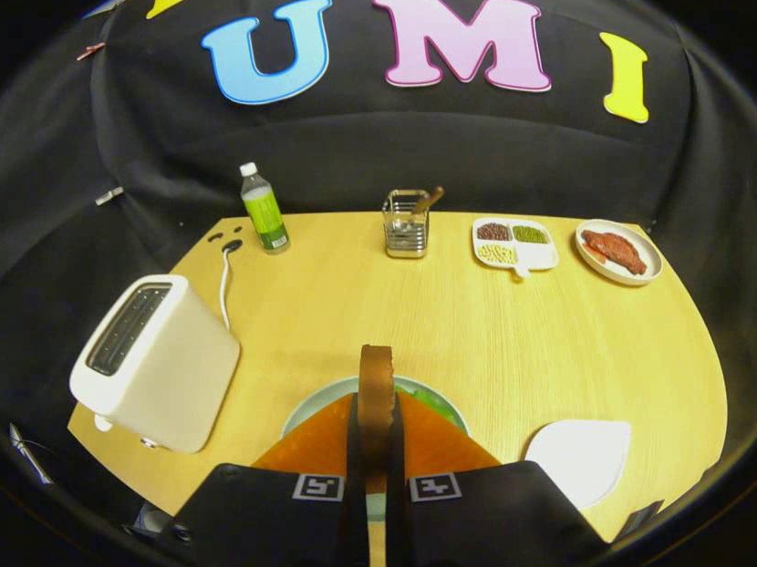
| the metal utensil holder - width | 0.076m |
| nearer of the green bottle and the wooden table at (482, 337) | the wooden table |
| closer to viewer the cream toaster vs the metal utensil holder | the cream toaster |
| distance camera to the white tray | 0.207m |
